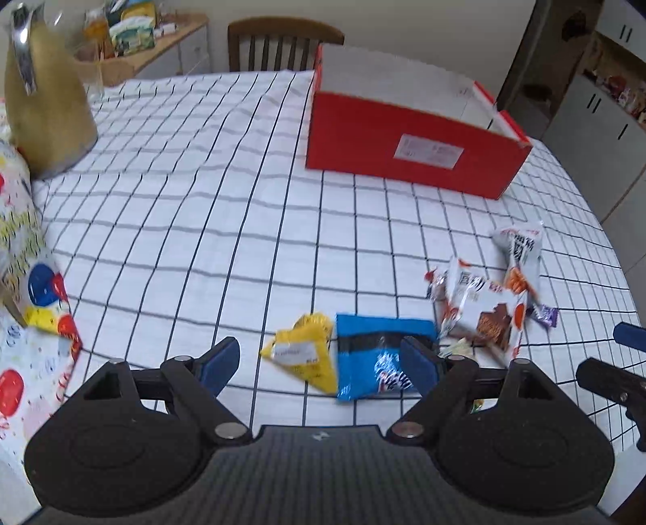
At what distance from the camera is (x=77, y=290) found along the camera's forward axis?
228mm

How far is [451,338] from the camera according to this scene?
0.252m

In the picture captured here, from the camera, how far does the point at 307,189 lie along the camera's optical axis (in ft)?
1.092

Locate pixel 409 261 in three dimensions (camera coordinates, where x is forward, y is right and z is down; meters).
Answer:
(0.294, 0.091, -0.007)

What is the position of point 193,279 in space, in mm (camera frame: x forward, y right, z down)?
(253, -112, 10)

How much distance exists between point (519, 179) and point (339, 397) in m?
0.474

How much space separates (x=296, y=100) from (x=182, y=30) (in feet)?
2.309

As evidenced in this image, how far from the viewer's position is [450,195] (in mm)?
364

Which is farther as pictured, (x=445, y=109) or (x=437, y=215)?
(x=445, y=109)

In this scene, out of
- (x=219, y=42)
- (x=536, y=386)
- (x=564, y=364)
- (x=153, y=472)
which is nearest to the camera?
(x=153, y=472)

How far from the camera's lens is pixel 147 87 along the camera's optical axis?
1.499ft

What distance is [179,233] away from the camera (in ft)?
0.914

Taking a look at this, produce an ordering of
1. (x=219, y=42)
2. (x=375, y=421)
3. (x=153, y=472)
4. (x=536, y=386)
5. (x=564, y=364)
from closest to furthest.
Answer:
1. (x=153, y=472)
2. (x=536, y=386)
3. (x=375, y=421)
4. (x=564, y=364)
5. (x=219, y=42)

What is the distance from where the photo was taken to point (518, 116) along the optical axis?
2.183 meters

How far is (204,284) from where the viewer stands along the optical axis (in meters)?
0.252

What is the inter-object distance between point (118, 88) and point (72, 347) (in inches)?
22.40

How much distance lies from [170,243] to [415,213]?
0.881ft

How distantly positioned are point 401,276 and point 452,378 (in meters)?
0.204

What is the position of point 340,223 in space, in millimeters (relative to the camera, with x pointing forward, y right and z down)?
(310, 21, -47)

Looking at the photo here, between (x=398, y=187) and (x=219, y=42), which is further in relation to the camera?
(x=219, y=42)

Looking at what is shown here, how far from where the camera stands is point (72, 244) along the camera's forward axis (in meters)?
0.254

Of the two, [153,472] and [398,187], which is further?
[398,187]

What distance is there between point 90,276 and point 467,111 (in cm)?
60.4
